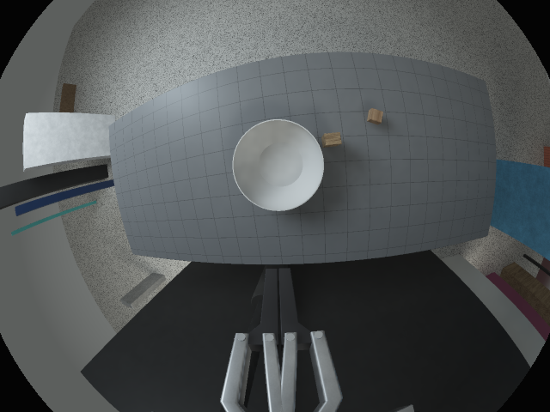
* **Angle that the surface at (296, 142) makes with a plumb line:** 53°
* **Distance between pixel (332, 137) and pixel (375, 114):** 133mm
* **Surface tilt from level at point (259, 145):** 38°
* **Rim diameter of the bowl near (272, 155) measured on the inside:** 187mm
